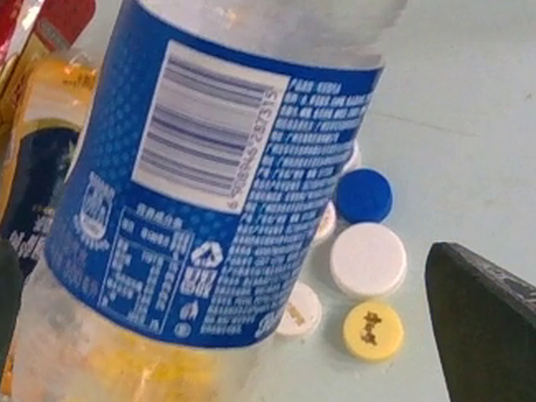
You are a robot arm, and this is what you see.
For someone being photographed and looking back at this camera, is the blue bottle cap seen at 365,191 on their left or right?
left
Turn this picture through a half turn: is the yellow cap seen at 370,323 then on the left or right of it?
left
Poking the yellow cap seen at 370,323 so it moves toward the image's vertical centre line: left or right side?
right
